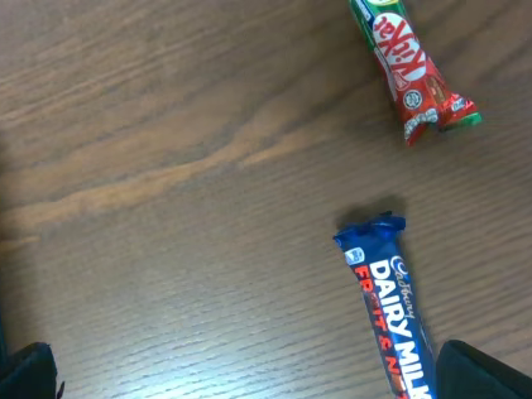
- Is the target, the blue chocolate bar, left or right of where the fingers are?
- right
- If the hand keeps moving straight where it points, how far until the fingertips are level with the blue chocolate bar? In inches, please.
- 4.7 in
